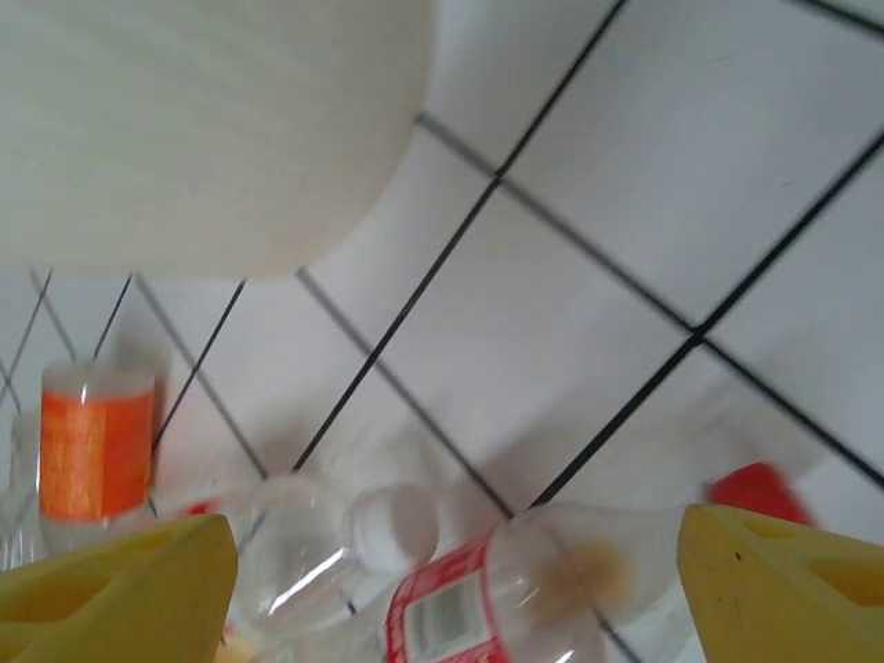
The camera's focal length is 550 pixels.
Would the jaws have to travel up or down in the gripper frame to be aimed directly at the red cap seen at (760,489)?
down

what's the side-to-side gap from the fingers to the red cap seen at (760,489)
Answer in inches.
right 3.3

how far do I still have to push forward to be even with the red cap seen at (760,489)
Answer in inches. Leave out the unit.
1.7

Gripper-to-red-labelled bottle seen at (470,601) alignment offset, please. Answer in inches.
right 0.3 / down 2.8

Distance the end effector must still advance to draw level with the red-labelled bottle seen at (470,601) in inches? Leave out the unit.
1.7

